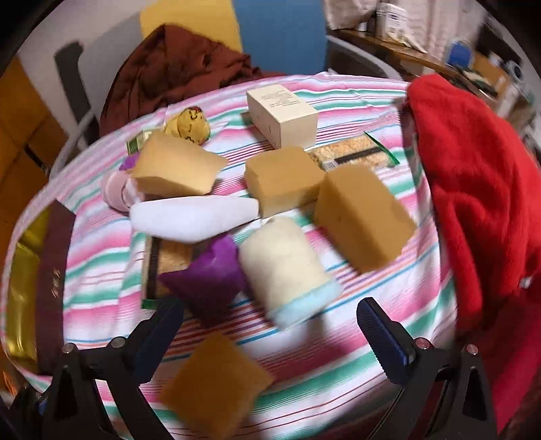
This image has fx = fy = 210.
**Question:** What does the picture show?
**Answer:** It shows black gripper fingers near a cluster of assorted small objects on a striped cloth, with a red fabric beside them.

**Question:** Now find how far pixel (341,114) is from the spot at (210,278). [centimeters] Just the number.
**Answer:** 28.1

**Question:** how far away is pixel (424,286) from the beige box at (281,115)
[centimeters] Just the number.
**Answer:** 21.1

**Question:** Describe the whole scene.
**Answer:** A pile of small objects, including tan and brown blocks, a white item and a purple item, sits on a cloth with pink, green and white stripes. A fuzzy red fabric hangs on the right, and black gripper fingers reach in from the bottom. Furniture and clutter are blurred in the background.

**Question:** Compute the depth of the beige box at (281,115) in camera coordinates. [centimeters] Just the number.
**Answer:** 18.3

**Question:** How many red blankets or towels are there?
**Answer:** There is one red blanket or towel.

